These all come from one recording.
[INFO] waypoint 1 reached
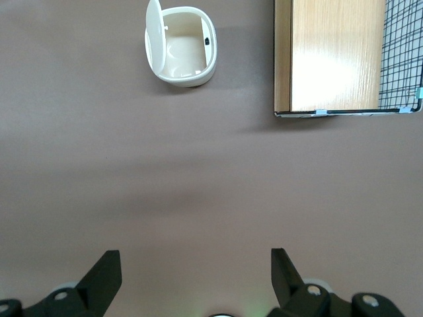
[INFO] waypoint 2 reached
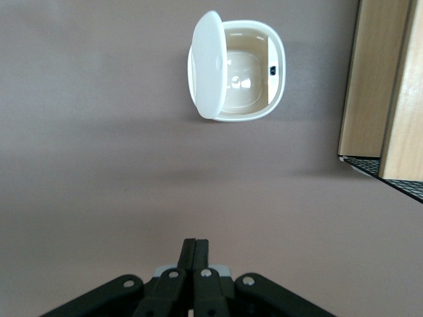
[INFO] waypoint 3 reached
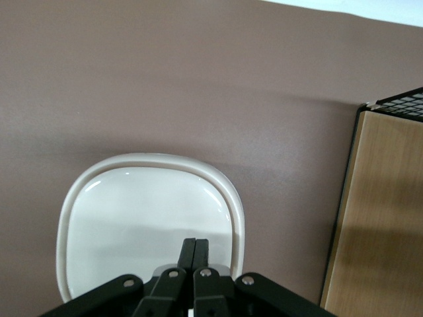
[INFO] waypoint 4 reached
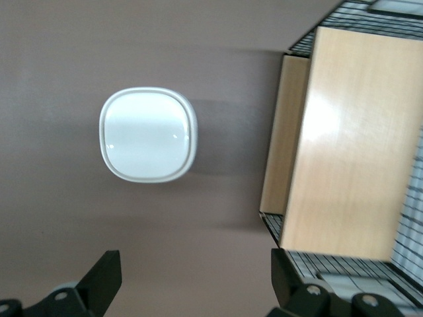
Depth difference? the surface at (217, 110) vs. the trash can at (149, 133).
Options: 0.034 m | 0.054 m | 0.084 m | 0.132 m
0.132 m
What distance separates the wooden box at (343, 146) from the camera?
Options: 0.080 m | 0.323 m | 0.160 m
0.323 m
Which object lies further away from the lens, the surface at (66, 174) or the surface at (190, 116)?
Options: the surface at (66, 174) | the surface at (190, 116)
the surface at (66, 174)
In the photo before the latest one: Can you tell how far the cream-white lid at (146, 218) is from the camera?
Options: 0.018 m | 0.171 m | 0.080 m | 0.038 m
0.171 m
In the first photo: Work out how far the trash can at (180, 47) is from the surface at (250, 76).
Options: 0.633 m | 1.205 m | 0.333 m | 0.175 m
0.175 m
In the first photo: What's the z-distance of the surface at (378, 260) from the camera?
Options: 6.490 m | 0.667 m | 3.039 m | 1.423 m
0.667 m
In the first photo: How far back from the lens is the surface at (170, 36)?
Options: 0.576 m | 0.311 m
0.576 m
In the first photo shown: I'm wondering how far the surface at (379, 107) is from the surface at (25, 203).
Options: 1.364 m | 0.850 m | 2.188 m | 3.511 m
0.850 m
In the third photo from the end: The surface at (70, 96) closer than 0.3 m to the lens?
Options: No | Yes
No
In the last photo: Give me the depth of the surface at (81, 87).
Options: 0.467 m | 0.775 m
0.467 m
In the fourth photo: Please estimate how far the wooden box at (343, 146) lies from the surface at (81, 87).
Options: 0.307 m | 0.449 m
0.449 m
